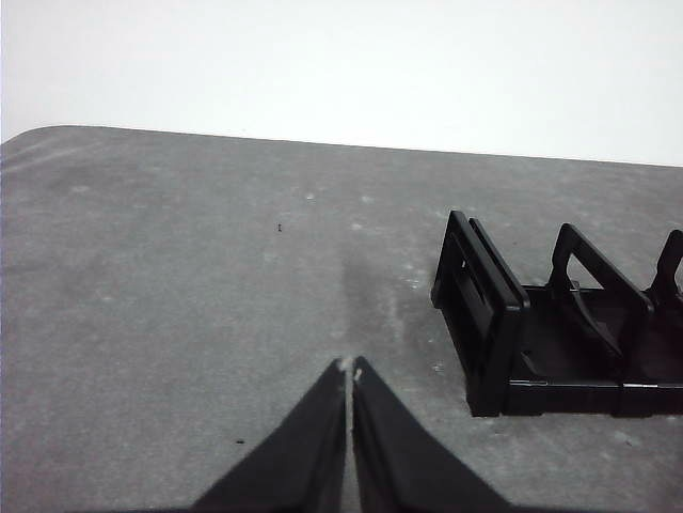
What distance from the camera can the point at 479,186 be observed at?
609mm

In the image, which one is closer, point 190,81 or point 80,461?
point 80,461

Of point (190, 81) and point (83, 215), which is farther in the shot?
point (190, 81)

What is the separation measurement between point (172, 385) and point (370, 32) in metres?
0.53

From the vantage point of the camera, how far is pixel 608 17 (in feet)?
2.09

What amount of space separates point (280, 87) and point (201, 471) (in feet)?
1.79

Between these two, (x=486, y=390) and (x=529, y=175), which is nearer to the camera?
(x=486, y=390)

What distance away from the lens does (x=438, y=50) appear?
2.129 ft

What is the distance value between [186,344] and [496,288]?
19.6 centimetres

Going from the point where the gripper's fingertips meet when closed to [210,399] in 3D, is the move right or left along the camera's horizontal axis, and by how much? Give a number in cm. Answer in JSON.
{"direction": "left", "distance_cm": 8.0}

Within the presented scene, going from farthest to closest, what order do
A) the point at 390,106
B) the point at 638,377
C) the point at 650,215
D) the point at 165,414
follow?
the point at 390,106, the point at 650,215, the point at 638,377, the point at 165,414

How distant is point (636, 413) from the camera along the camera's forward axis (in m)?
0.29

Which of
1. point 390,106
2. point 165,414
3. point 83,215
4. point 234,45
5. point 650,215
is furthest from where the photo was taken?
point 390,106

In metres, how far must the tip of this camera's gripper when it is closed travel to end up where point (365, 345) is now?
0.21

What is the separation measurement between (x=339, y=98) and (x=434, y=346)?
449 millimetres

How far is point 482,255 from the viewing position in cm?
28.9

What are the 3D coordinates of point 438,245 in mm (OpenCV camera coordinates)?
(85, -11, 464)

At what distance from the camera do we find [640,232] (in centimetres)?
52.9

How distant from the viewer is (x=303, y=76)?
2.162 ft

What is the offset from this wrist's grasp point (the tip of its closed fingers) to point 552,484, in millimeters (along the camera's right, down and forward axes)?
(102, 86, 125)

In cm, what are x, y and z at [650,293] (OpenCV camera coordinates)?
(23.9, 2.9, 38.7)

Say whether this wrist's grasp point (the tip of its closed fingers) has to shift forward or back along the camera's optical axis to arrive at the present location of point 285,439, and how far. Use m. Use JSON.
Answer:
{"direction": "back", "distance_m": 0.039}

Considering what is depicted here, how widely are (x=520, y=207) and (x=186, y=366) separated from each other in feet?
1.36

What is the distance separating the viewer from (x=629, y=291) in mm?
275

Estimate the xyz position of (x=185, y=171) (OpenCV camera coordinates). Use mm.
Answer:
(-193, -101, 570)

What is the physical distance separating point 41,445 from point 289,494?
0.23 meters

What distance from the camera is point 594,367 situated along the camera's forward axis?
317 mm
